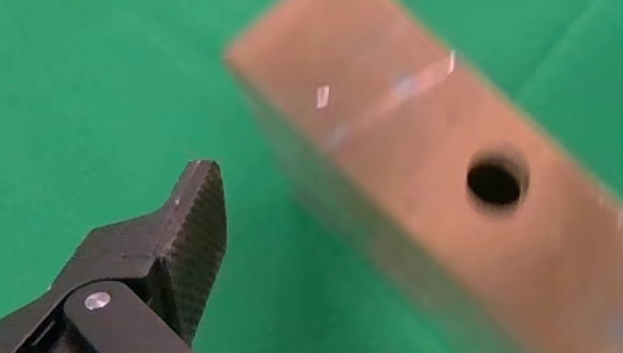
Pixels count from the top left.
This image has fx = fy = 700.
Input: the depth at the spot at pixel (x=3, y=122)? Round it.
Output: 44 centimeters.
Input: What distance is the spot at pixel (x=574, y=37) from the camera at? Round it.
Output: 45 centimeters.
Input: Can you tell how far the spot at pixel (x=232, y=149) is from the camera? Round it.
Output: 44 centimeters.
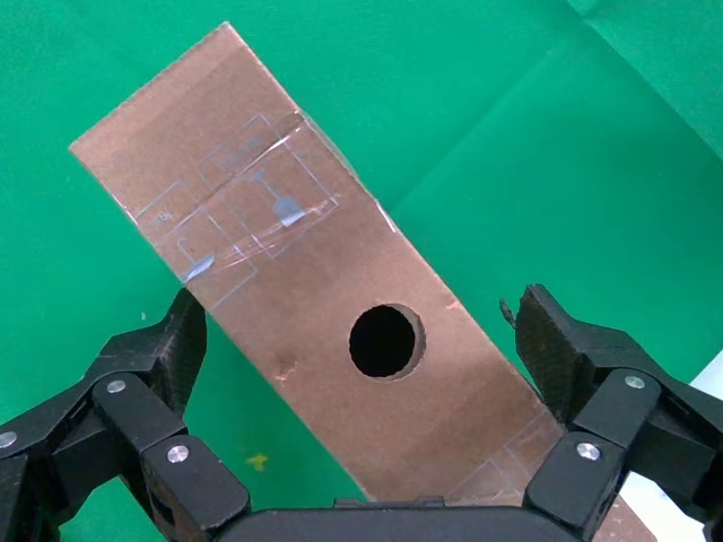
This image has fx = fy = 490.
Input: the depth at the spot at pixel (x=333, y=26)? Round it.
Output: 34 centimeters.
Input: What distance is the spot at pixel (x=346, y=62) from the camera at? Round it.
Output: 35 centimeters.
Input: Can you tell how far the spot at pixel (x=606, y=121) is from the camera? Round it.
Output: 39 centimeters.
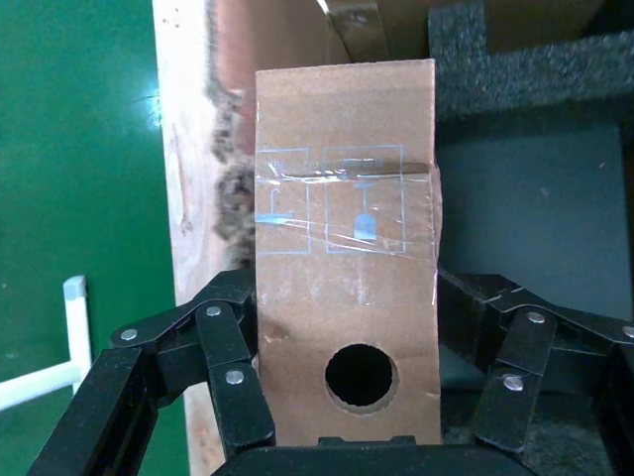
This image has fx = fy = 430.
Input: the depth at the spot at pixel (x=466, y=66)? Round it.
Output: 30 centimeters.
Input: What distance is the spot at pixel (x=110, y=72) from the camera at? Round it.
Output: 46 centimeters.
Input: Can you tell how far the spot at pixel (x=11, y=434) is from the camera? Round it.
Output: 53 centimeters.
